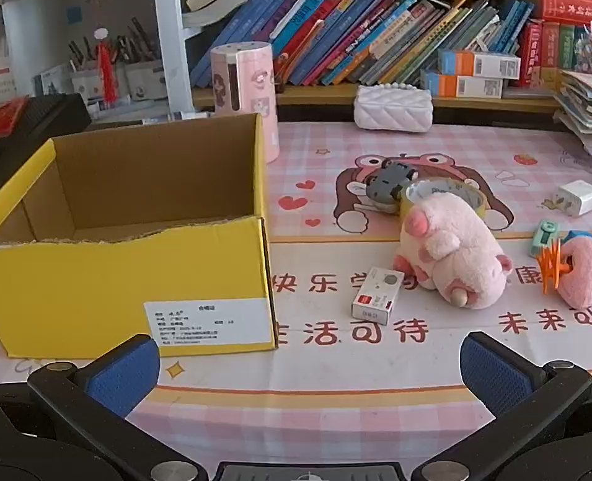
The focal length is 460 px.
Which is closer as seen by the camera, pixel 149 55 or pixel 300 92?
pixel 300 92

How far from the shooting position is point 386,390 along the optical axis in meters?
0.318

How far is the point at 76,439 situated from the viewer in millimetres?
72

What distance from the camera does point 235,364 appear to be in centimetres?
34.7

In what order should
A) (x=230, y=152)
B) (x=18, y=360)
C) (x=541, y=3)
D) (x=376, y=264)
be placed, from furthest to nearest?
(x=541, y=3) > (x=230, y=152) > (x=376, y=264) > (x=18, y=360)

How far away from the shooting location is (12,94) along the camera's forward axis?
3.011 ft

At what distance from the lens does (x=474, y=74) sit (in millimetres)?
755

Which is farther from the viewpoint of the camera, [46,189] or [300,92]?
[300,92]

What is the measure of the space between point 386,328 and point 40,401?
0.320 metres

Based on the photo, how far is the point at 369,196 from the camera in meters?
0.559

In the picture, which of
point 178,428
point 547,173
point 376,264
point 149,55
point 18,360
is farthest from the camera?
point 149,55

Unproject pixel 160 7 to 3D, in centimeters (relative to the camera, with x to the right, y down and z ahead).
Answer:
(-24.1, -40.5, 71.3)

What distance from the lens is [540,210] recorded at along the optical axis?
0.514 metres

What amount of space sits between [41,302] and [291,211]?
1.010ft

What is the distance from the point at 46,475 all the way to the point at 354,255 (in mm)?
415

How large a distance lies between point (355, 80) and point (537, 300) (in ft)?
1.988

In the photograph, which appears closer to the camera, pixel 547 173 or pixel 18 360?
pixel 18 360

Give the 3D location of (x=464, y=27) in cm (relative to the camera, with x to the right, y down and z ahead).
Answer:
(31.4, -39.8, 76.0)

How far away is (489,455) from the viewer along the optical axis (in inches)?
2.49

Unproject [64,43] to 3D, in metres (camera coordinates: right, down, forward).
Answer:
(-0.606, -0.504, 1.014)

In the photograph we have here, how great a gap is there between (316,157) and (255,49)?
18.4cm

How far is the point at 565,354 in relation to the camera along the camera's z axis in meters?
0.325

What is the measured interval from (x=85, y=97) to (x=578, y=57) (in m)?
1.078
